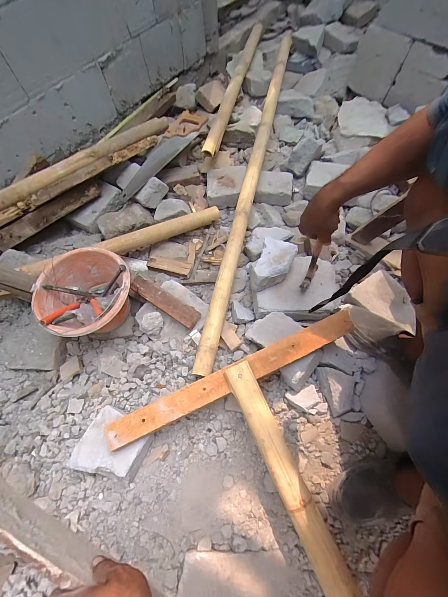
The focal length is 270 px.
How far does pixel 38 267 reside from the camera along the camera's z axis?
0.845 m

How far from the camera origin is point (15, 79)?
849 millimetres

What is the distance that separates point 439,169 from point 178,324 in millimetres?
676

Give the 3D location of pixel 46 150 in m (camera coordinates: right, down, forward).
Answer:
(-0.655, -0.545, 1.006)

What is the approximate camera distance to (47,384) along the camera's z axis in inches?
31.07

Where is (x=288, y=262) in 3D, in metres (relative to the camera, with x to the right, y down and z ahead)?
(0.182, -0.103, 0.774)

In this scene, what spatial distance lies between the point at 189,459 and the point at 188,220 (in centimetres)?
74.8

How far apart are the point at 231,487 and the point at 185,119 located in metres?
1.254

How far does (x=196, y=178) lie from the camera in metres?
1.112

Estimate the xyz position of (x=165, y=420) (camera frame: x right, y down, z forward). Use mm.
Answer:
(-130, 270, 602)

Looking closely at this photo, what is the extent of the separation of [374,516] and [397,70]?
5.093 feet

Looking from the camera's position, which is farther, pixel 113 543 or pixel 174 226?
pixel 174 226

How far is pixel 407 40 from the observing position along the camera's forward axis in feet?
3.483

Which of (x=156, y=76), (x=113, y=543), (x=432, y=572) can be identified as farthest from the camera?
(x=156, y=76)

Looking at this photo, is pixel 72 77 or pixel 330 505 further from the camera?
pixel 72 77

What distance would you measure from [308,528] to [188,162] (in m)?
1.217

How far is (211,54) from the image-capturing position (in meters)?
1.401

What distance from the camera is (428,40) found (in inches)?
40.65

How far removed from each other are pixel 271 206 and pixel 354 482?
2.992ft

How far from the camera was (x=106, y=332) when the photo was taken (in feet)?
2.791

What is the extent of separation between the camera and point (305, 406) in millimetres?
664

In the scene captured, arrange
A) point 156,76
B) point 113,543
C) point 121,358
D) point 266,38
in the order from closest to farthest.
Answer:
point 113,543 → point 121,358 → point 156,76 → point 266,38

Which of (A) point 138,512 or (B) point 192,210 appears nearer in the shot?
(A) point 138,512
